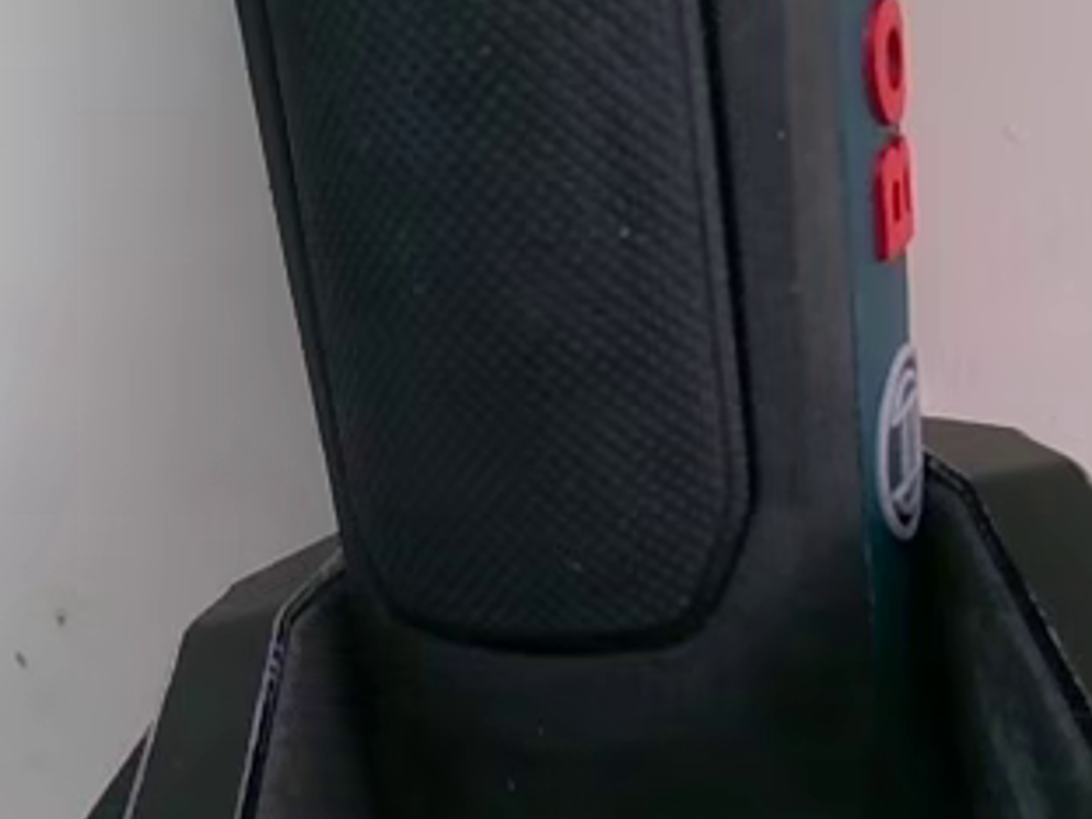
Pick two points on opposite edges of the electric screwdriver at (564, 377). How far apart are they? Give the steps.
Real size ≈ 3.3 cm
Opposite edges: (321, 418), (905, 320)
Size in the image = √((905 − 321)² + (418 − 320)²) = 592 px
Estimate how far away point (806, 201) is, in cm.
6.8
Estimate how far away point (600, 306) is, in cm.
6.8
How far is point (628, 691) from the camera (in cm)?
7.4
